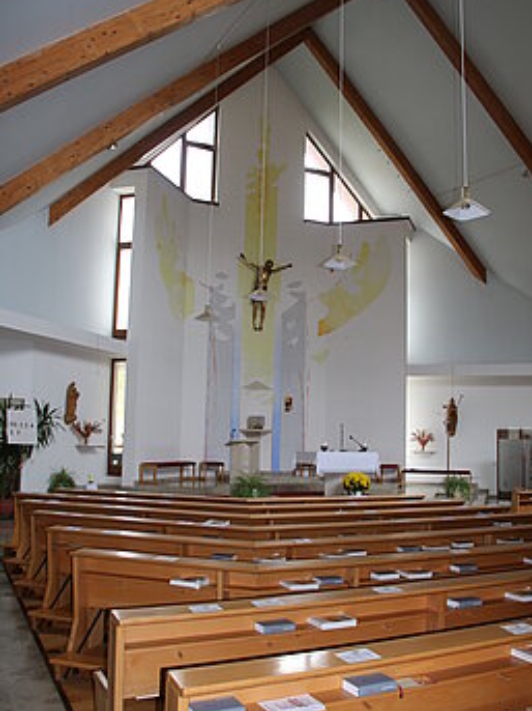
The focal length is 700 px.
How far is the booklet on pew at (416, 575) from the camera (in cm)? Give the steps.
Opposite edges: (400, 576), (433, 574)
Actual size ≈ 14.7 cm
Apparent size = √((433 − 400)² + (576 − 574)²) = 33 px
Depth = focal length × actual size / apparent size = 700 × 14.7 / 33 = 311.8 cm
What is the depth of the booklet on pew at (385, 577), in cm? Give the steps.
Opposite edges: (369, 578), (400, 576)
Actual size ≈ 13.3 cm
Apparent size = √((400 − 369)² + (578 − 576)²) = 31 px
Depth = focal length × actual size / apparent size = 700 × 13.3 / 31 = 300.3 cm
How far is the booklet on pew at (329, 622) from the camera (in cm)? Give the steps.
Opposite edges: (308, 624), (357, 621)
Actual size ≈ 15.2 cm
Apparent size = √((357 − 308)² + (624 − 621)²) = 49 px
Depth = focal length × actual size / apparent size = 700 × 15.2 / 49 = 217.1 cm
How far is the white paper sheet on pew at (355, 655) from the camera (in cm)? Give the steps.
Opposite edges: (337, 658), (376, 652)
Actual size ≈ 9.5 cm
Apparent size = √((376 − 337)² + (658 − 652)²) = 39 px
Depth = focal length × actual size / apparent size = 700 × 9.5 / 39 = 170.5 cm
